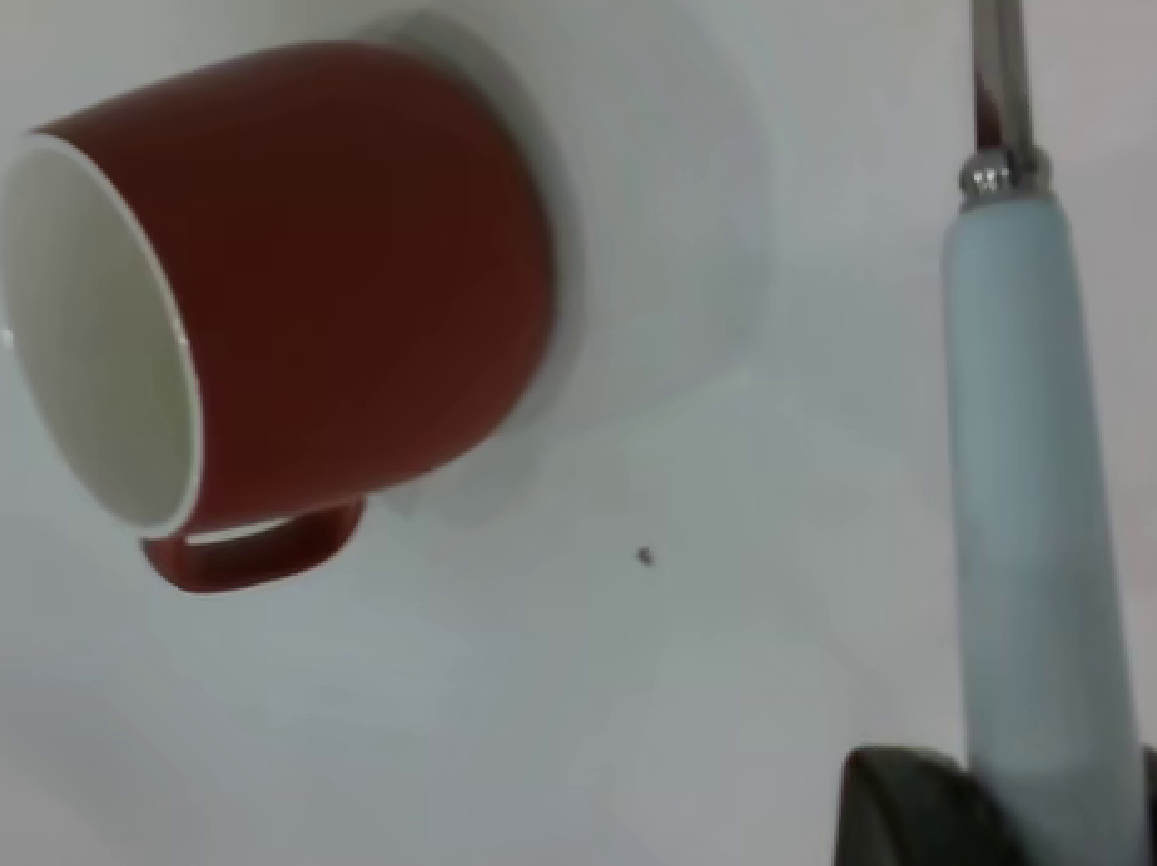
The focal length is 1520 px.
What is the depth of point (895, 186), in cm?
24.4
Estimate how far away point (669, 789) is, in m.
0.336
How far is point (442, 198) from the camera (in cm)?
28.7
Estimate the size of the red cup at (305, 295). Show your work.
Physical span ~ 11.2 cm
Opposite edges: (36, 403), (540, 201)
Span in the image = sqrt((540 - 36)**2 + (403 - 201)**2) = 543 px
